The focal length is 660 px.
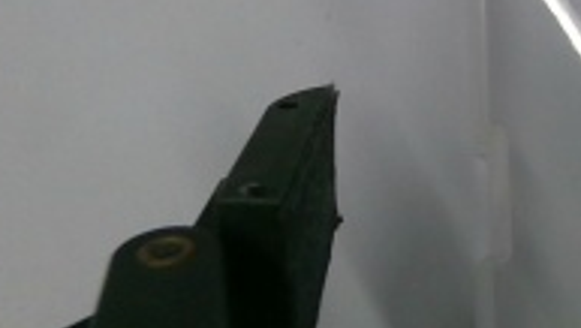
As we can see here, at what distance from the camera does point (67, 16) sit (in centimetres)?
15.1

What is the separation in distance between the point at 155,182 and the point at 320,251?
0.189ft

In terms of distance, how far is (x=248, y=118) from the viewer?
140 mm

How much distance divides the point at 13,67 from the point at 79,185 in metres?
0.031

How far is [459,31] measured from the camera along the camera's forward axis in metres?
0.137

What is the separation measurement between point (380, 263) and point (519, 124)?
0.132ft

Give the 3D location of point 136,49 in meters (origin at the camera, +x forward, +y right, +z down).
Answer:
(0.147, -0.032, -0.025)

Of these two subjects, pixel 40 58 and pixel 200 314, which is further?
pixel 40 58

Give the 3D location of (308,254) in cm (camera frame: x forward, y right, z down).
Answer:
(8.5, 0.3, 1.1)

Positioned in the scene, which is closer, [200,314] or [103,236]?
[200,314]

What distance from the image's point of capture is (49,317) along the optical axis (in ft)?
0.452

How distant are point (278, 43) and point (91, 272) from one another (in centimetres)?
5.9

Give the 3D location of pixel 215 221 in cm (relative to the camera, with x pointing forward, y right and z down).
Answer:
(7.5, -0.8, 0.6)

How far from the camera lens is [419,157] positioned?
133 millimetres

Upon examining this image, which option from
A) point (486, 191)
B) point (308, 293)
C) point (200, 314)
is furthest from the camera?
point (486, 191)

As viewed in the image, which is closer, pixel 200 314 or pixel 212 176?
pixel 200 314

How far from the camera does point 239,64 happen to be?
14.3 cm

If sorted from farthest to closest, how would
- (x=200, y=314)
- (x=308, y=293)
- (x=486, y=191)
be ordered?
(x=486, y=191) > (x=308, y=293) > (x=200, y=314)

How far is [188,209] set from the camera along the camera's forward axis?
13.8 cm

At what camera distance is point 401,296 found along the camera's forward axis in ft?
0.421

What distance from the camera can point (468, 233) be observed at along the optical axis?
0.129 meters

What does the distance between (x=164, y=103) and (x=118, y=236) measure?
0.092 feet
